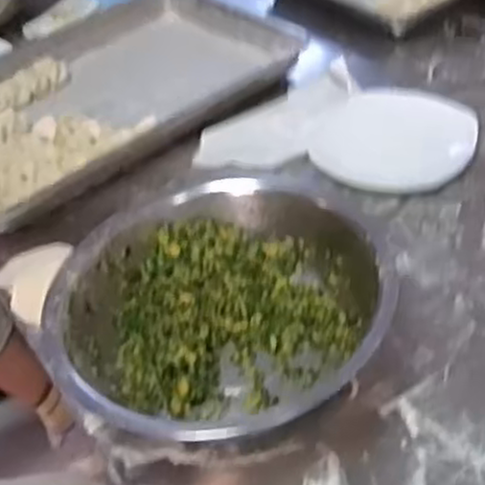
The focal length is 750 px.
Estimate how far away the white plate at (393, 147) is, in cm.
88.6
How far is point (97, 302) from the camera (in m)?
0.62
